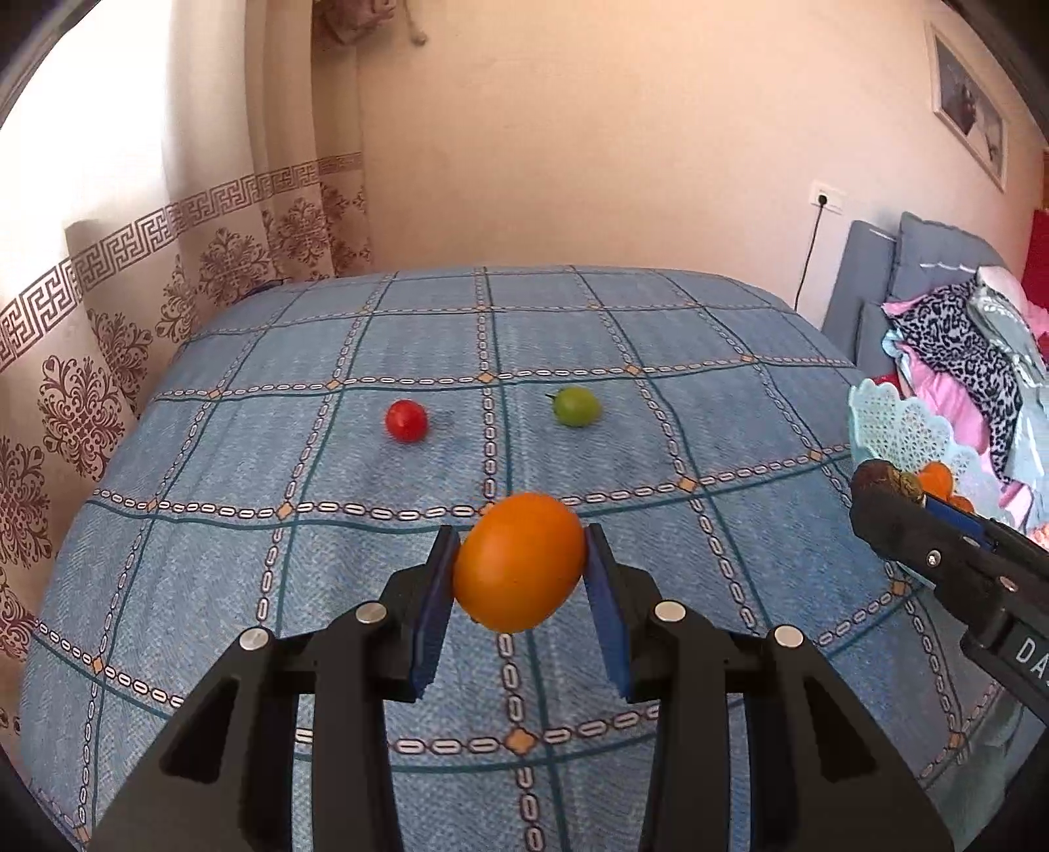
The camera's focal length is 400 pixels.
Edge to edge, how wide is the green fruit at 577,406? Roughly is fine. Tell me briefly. Somewhere near 3cm.
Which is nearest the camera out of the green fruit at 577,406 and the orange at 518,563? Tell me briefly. Should be the orange.
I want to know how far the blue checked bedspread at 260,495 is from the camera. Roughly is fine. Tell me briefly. Roughly 22cm.
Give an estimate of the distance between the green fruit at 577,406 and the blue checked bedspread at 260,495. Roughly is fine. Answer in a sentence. I'd say 22cm.
